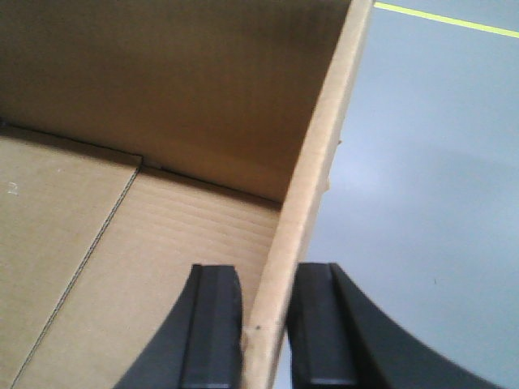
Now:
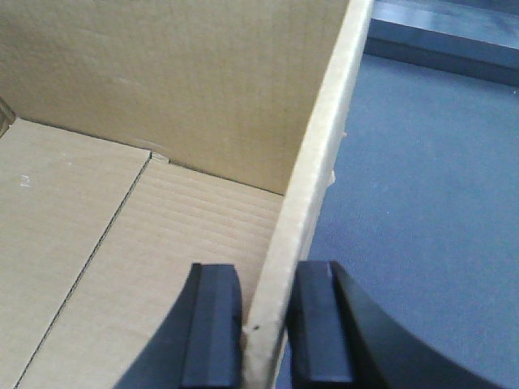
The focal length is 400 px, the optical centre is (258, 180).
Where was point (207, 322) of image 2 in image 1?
on the gripper
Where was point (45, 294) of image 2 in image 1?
[51, 313]
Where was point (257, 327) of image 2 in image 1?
moved
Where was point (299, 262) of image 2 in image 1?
on the gripper
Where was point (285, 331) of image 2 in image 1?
on the gripper
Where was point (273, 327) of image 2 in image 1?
moved
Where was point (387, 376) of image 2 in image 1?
on the gripper
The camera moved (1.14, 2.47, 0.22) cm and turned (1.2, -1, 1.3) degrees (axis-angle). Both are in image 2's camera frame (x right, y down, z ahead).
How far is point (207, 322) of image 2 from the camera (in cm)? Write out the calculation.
Same point in image 1: it moves with the camera, so can't triangulate
Estimated depth ≈ 8.3 cm
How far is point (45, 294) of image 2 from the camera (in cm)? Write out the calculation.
Same point in image 1: (51, 313)
Lens distortion: small
With the camera's turn undone = (51, 313) rotated by (-1.2, 1, -1.3) degrees = (61, 326)
Shift in y = 326 − 294 = 32 px
Pixels from centre = 326 − 180 = 146 px
Depth = (focal length × move down − pixels from centre × move ahead) ÷ shift = (400 × 2.47 − 146 × 0.22) ÷ 32 = (988 − 32.12) ÷ 32 = 955.88 ÷ 32 = 29.9 cm
